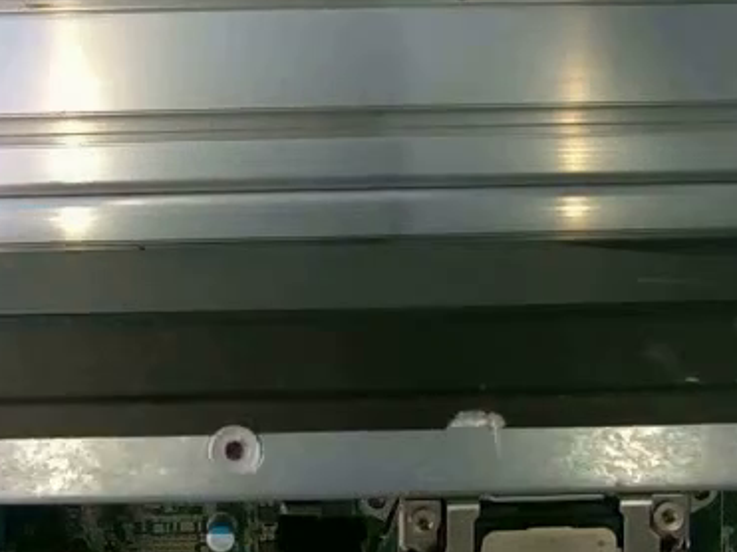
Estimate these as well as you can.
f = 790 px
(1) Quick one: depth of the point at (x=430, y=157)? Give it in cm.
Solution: 25.2 centimetres
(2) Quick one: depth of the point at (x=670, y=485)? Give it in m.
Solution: 0.081 metres
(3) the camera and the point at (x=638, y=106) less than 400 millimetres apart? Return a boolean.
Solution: True
